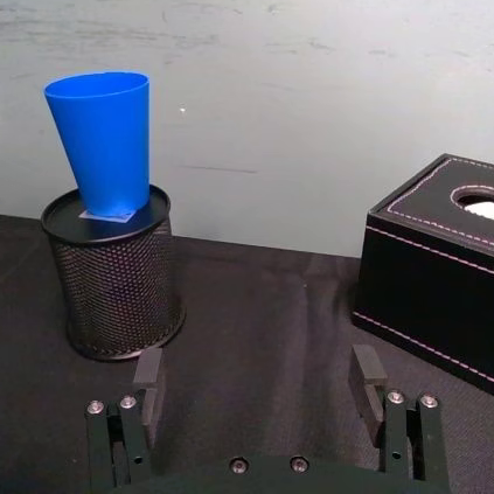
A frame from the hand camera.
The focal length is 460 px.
Query: What's the depth of the blue cup near x=98, y=109 in this frame?
Result: Approximately 255 millimetres.
Query: gripper aperture needed for the blue cup near x=98, y=109?
Result: Approximately 50 millimetres.
Query: Estimate the physical length of the blue cup near x=98, y=109 from the picture.
Result: Approximately 92 millimetres.
